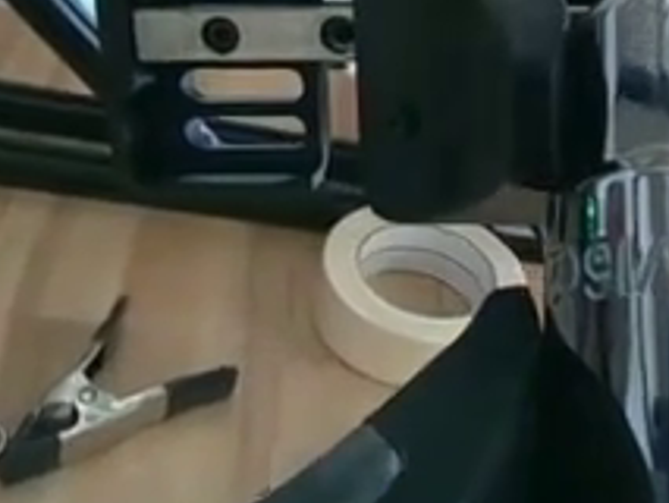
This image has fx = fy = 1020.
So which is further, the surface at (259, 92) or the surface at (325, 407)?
surface at (325, 407)
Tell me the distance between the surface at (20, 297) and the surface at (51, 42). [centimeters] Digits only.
13.1
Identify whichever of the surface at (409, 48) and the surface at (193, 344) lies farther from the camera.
surface at (193, 344)
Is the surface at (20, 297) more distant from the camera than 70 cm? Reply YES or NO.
NO.
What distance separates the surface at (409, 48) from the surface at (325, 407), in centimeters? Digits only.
41.2
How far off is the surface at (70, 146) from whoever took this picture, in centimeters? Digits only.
64.7
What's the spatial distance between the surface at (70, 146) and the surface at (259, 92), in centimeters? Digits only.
47.5
